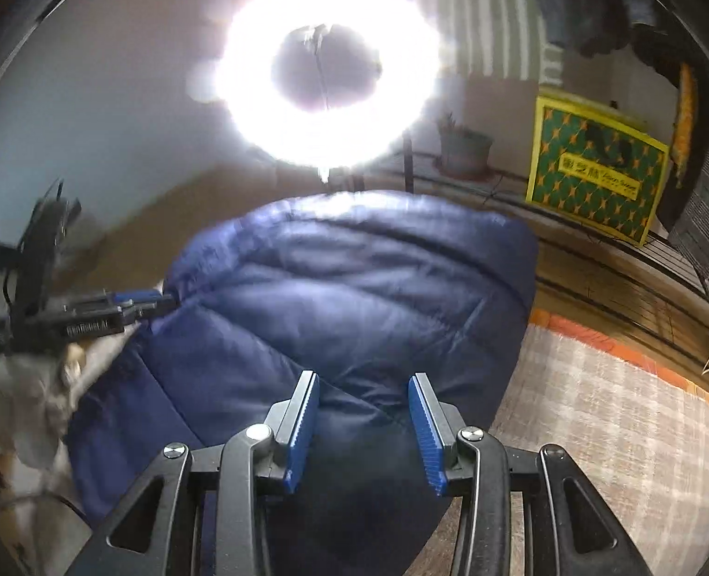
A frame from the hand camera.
**camera to pixel column 529, row 334 distance pls
(Unit: cm)**
20.2 centimetres.

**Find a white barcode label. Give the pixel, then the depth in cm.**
I can't find the white barcode label in this picture.

**Is a potted plant visible?**
Yep.

